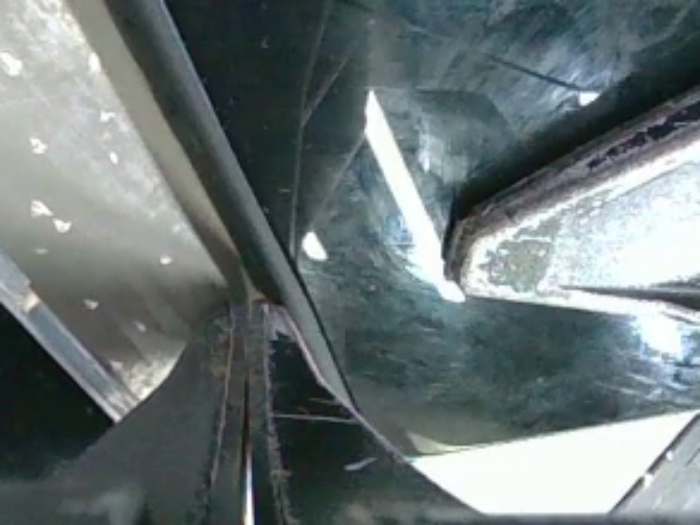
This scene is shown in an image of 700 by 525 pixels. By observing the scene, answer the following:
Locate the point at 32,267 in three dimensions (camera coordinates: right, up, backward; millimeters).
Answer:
(-42, -1, -121)

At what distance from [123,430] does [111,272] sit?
1.67 inches

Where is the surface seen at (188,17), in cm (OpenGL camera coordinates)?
(-2.0, 3.1, -11.4)

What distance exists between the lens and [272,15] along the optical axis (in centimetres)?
11.6

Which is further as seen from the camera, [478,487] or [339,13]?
[478,487]

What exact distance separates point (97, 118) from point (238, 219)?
3.0 centimetres

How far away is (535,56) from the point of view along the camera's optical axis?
0.13 metres

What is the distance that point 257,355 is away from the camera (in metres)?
0.12

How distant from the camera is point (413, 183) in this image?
5.48 inches

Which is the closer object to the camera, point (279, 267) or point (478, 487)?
point (279, 267)

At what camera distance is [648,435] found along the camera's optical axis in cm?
28.6

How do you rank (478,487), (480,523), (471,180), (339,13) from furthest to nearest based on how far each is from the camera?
(478,487) > (471,180) > (339,13) > (480,523)

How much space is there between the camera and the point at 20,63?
0.351ft

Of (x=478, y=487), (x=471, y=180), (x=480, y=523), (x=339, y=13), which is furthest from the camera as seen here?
(x=478, y=487)

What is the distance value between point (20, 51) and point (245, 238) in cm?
4.8

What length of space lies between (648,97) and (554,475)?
5.90 inches

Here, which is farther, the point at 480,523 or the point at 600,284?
the point at 600,284

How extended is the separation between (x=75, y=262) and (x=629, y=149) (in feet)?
0.24

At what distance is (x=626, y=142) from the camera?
126mm

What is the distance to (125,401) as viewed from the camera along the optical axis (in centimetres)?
13.0

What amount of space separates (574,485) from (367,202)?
0.511 ft

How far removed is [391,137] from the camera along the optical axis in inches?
5.25

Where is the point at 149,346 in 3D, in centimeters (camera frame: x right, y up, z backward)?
(-3.1, -1.3, -14.1)
